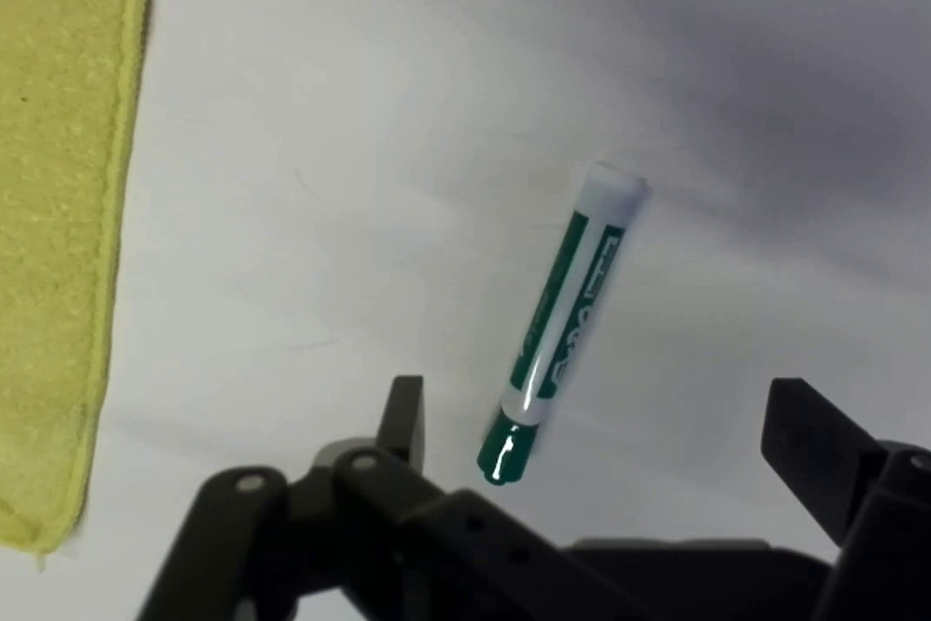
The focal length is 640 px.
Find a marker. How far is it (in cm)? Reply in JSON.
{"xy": [615, 192], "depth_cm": 20.3}
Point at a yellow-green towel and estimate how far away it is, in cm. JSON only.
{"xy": [25, 55], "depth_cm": 20.4}
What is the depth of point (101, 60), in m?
0.205
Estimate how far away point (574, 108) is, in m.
0.211
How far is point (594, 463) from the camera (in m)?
0.256
